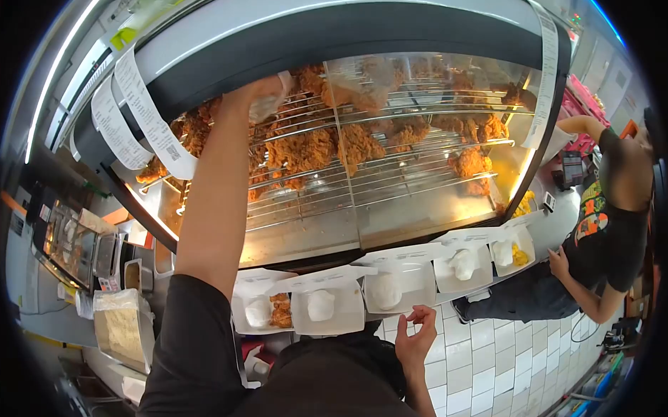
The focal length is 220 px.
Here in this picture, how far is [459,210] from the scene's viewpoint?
1.661ft

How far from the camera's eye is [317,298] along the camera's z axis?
0.552m

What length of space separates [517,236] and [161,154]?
2.992ft

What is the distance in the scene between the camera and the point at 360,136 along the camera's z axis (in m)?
0.367

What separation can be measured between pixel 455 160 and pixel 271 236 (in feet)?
1.703

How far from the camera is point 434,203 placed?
1.680 ft

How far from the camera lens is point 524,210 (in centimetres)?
55.3

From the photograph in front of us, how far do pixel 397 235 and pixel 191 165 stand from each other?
441 millimetres

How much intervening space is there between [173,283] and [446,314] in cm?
141.5

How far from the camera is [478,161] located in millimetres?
466

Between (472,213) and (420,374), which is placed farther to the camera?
(472,213)

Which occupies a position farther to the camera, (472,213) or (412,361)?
(472,213)

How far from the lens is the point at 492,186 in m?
0.513

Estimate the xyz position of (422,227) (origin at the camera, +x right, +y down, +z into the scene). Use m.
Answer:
(0.212, 0.046, 0.497)

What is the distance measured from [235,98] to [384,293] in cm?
53.7

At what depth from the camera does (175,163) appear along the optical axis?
0.222m

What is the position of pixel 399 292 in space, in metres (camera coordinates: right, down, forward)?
(0.179, 0.227, 0.548)

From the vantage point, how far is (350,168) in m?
0.367

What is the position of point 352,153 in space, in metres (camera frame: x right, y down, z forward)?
(0.031, -0.093, 0.362)

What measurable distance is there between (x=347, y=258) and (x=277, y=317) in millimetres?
285
